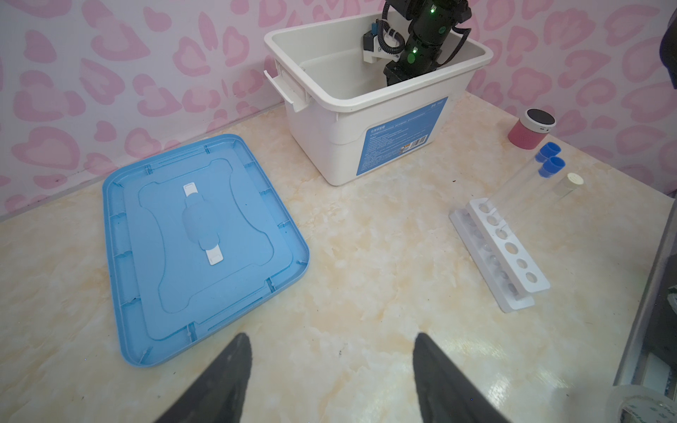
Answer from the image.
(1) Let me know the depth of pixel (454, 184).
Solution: Estimated at 45.9 cm.
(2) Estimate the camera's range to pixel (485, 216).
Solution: 35.6 cm from the camera.
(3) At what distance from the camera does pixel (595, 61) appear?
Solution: 50.2 cm.
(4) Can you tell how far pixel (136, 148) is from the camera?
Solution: Depth: 46.9 cm.
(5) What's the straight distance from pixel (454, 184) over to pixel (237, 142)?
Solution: approx 44.1 cm
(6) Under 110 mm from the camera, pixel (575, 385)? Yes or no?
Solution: no
